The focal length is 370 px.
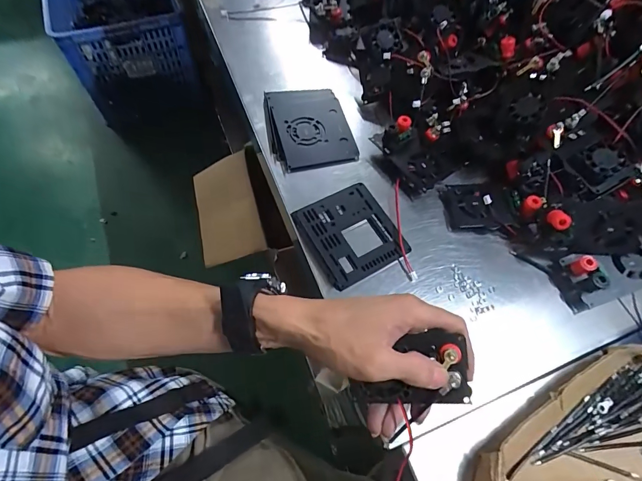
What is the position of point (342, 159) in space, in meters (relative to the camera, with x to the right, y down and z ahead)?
(0.025, -0.095, 0.434)

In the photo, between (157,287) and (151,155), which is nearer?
(157,287)

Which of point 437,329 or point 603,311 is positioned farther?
point 603,311

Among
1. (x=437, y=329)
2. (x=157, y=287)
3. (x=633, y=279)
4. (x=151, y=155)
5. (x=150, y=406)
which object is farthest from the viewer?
(x=151, y=155)

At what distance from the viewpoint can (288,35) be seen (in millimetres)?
537

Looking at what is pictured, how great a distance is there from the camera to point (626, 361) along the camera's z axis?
33.9 cm

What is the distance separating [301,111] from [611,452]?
457 mm

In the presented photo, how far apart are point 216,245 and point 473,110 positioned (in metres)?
0.856

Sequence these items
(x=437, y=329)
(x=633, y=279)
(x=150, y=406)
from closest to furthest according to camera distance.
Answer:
(x=437, y=329) < (x=633, y=279) < (x=150, y=406)

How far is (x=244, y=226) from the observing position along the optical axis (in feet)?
3.508

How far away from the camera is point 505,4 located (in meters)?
0.441

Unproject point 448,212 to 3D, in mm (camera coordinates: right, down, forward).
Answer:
(141, -31, 408)

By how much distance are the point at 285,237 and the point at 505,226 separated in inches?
28.97

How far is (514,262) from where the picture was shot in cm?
38.8

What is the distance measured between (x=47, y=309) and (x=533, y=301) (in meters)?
0.447

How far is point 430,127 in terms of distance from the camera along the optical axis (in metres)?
0.428

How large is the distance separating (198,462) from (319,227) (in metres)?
0.282

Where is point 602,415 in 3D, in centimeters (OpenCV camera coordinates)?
(24.4, 15.2, 32.0)

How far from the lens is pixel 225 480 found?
402mm

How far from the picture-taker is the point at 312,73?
538mm

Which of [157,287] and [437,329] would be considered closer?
[437,329]

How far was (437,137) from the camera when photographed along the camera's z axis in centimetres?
43.0

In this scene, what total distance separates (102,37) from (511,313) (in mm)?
1424
